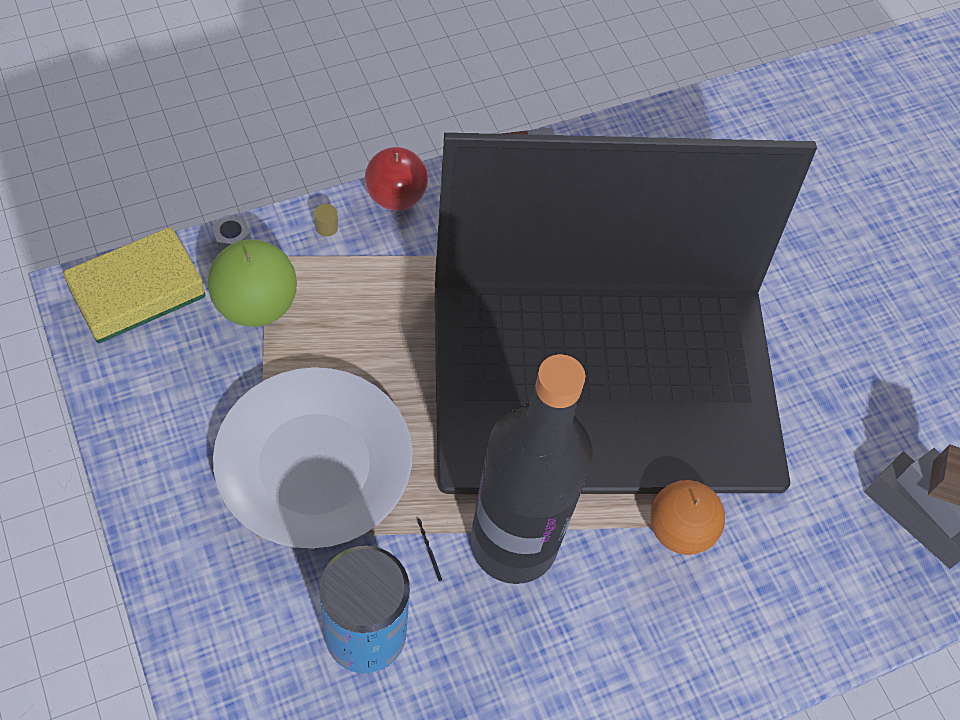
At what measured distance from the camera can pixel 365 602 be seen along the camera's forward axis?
873 mm

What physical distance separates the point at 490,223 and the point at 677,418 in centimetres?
24.3

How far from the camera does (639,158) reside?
100.9cm

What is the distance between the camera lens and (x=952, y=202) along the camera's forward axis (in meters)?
1.250

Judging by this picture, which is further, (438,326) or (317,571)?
(438,326)

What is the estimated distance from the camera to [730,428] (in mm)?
1086

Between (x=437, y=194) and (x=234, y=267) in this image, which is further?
(x=437, y=194)

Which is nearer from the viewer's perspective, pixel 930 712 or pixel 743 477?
pixel 743 477

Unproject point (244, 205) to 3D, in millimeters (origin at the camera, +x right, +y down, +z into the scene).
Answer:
(-383, -251, 1960)

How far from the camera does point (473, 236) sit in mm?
1079

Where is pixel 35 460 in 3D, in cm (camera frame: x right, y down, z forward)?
(-63.4, 14.3, 172.0)

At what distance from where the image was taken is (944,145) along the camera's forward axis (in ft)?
4.221

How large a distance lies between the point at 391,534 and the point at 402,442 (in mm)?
80

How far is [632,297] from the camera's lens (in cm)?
114.5

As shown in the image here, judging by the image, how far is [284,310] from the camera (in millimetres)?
1086

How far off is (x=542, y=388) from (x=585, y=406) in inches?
12.79

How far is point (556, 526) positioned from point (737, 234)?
0.348 metres
